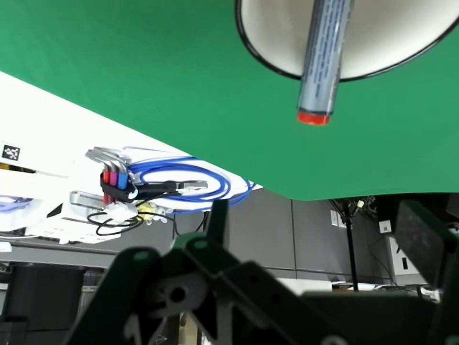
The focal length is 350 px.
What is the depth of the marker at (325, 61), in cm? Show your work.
Actual size ≈ 1.6 cm
Edge pixels: (305, 58), (340, 64)
Apparent size = √((340 - 305)² + (64 - 58)²) = 36 px
Depth = focal length · actual size / apparent size = 350 · 1.6 / 36 = 15.6 cm
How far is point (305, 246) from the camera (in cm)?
238.3
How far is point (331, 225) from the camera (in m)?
2.651
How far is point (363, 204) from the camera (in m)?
2.795
